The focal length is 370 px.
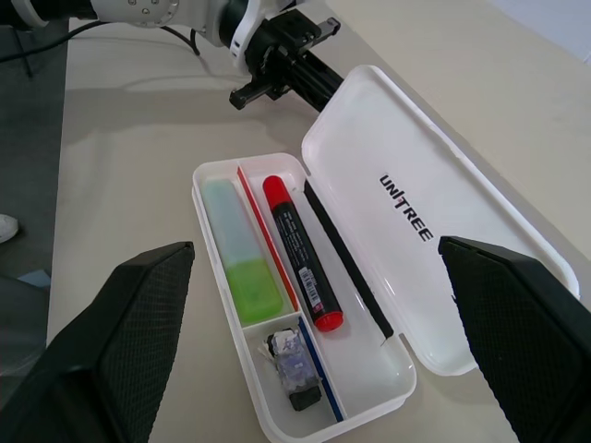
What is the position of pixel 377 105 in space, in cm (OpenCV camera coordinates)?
(6.0, -7.9, 25.1)

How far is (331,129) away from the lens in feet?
0.91

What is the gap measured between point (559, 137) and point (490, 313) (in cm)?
45.8

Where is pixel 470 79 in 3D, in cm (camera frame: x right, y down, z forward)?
(24.4, -19.1, 49.0)

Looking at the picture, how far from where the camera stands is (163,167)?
0.29 meters

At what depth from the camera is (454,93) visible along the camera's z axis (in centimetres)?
46.0

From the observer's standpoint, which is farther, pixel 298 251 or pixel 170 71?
pixel 170 71

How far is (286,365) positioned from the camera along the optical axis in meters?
0.20

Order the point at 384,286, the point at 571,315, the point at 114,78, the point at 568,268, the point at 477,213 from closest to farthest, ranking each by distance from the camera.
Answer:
the point at 571,315, the point at 568,268, the point at 477,213, the point at 384,286, the point at 114,78

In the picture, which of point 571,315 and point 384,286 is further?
point 384,286

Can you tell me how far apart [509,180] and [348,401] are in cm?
29.2

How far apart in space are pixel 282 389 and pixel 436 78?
443 millimetres

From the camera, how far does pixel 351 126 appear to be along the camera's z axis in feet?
0.87

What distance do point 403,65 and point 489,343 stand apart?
485mm

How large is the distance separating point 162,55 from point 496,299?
0.42 metres

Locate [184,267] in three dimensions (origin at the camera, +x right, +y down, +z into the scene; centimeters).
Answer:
(-2.8, 1.2, 9.5)

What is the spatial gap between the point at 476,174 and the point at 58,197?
0.904 ft

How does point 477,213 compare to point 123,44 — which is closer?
point 477,213

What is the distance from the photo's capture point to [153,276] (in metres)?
0.07

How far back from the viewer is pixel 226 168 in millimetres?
281

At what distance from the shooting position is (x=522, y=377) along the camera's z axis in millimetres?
68

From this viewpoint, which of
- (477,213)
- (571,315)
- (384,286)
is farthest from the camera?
(384,286)

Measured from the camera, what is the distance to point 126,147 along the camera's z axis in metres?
0.30
